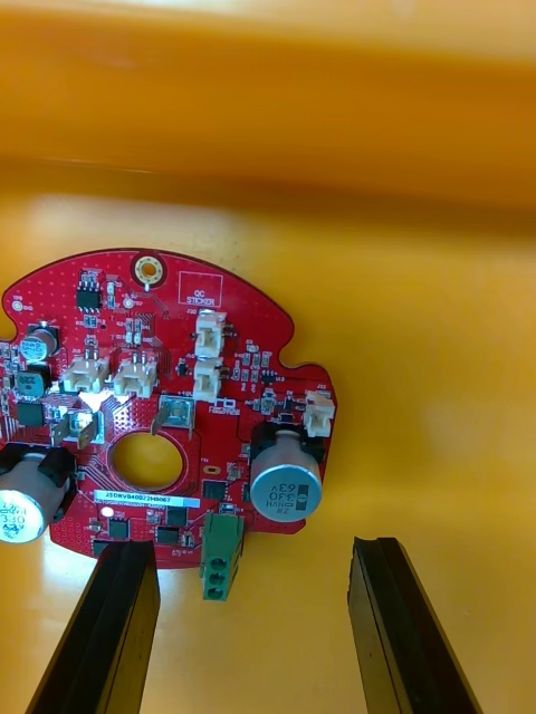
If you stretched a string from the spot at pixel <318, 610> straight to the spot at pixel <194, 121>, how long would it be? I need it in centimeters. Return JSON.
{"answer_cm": 13.9}
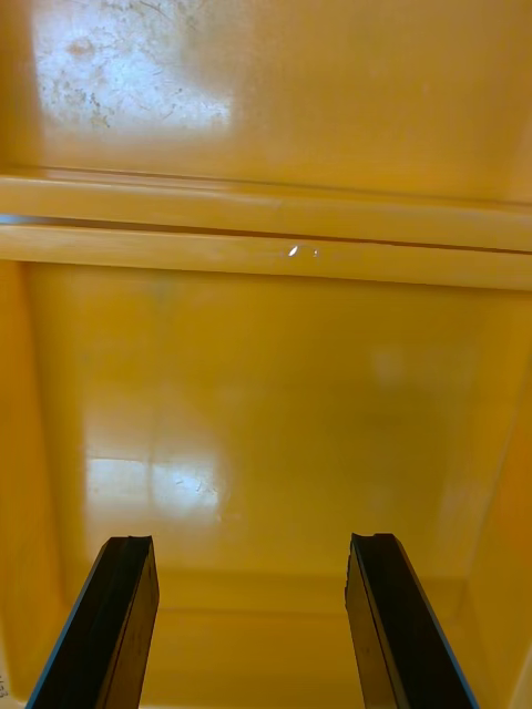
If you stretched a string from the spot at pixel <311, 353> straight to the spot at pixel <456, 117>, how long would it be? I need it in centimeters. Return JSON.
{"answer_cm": 14.5}
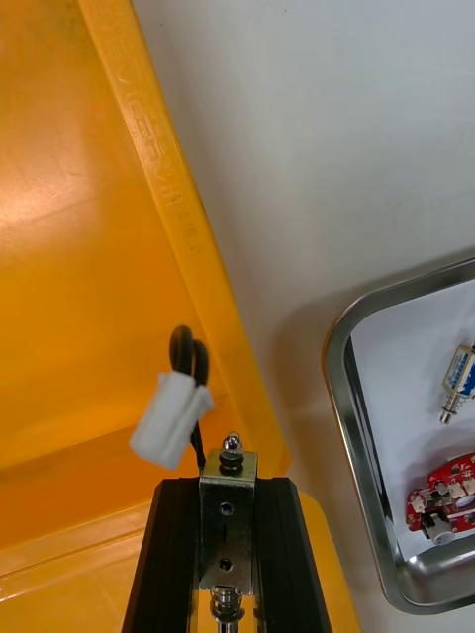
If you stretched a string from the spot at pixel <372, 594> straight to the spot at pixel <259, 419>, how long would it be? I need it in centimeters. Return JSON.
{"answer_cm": 25.0}
